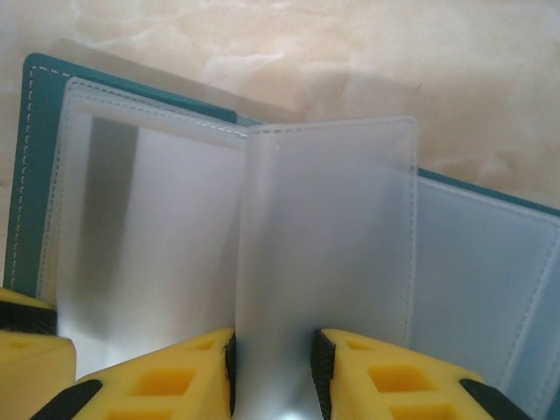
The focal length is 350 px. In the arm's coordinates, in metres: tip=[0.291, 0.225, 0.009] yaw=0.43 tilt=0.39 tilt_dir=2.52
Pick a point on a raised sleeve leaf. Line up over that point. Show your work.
Raised sleeve leaf: pixel (328, 227)
Going straight down, the gripper lands at: (282, 343)
Gap right in the image ≈ 0.012 m
Gap up in the image ≈ 0.033 m
Image right, in the arm's axes = (cos(yaw), sin(yaw)) = (cos(0.43), sin(0.43)) = (0.909, 0.417)
Image up, in the arm's axes = (-sin(yaw), cos(yaw)) = (-0.417, 0.909)
Move = gap right × image right + gap up × image up = 0.012 × (0.909, 0.417) + 0.033 × (-0.417, 0.909) = (-0.003, 0.035) m
Goal = tip + move = (0.291, 0.225) + (-0.003, 0.035) = (0.288, 0.260) m
Length of the move = √((-0.003)² + 0.035²) = 0.035 m
Already lined up (within 0.02 m)? 0.035 ≥ 0.02, so no
